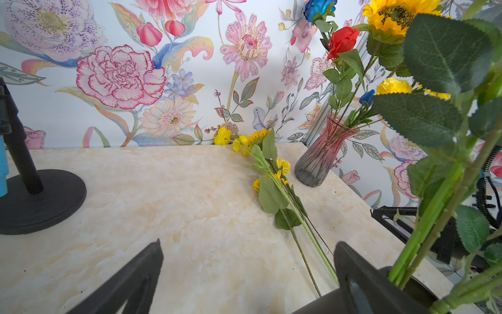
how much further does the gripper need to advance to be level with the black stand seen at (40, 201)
5.8 inches.
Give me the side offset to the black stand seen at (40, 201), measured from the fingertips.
12.6 inches left.
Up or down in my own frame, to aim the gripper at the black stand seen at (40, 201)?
Down.
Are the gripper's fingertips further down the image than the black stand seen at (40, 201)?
Yes.
